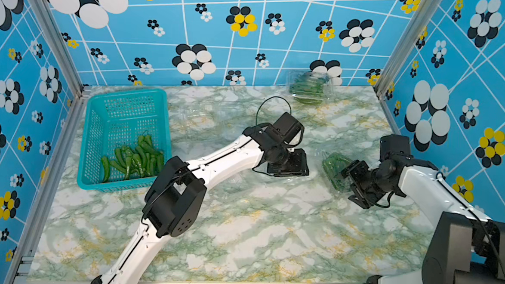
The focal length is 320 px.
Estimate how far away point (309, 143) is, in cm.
106.3
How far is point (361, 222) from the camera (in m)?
0.899
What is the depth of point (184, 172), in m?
0.597
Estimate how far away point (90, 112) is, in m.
1.029
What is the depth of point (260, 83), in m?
1.263
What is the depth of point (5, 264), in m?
0.853
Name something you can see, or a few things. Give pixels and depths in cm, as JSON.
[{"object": "green peppers in basket", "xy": [126, 160], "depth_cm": 96.8}, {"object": "teal plastic basket", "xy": [123, 128], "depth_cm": 111.2}]
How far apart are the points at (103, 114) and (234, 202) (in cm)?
52.7
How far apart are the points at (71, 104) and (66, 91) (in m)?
0.063
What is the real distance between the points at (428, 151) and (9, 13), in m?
1.307
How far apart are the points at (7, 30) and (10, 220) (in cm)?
52.3
